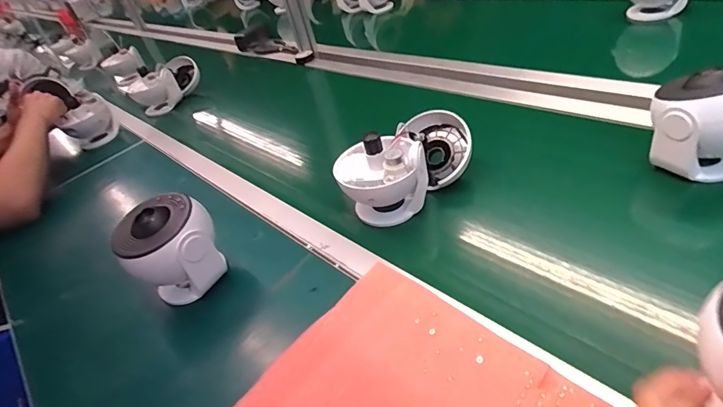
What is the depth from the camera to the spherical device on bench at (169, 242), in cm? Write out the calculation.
Edge pixels: (134, 207), (213, 286)
Physical size across the view ≈ 14.4 cm
Apparent size = sqrt((213 - 134)^2 + (286 - 207)^2) = 112 px
Focal length ≈ 430 px
Depth = focal length * physical size / apparent size = 430 * 14.4 / 112 = 55.3 cm
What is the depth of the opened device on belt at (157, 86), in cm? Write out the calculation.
Edge pixels: (138, 104), (191, 58)
Physical size across the view ≈ 19.5 cm
Apparent size = sqrt((191 - 138)^2 + (104 - 58)^2) = 70 px
Depth = focal length * physical size / apparent size = 430 * 19.5 / 70 = 119.8 cm
